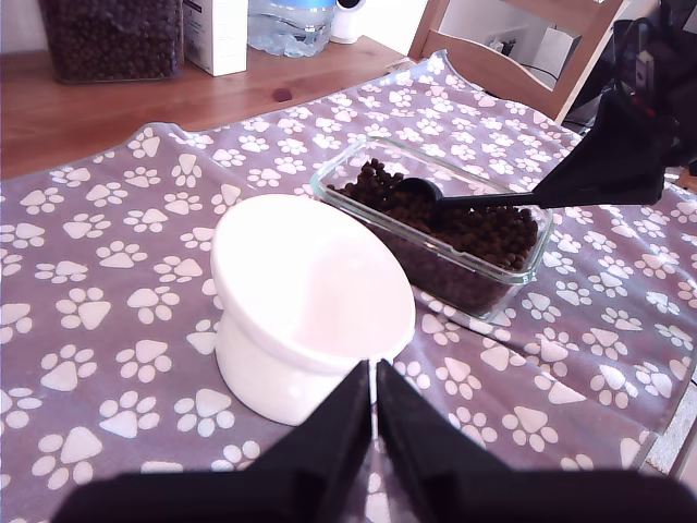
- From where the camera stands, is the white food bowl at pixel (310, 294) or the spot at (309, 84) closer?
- I'd say the white food bowl at pixel (310, 294).
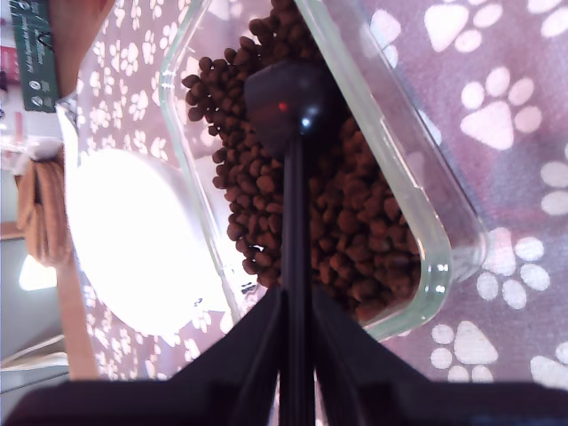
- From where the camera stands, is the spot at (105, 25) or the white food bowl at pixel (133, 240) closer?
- I'd say the white food bowl at pixel (133, 240).
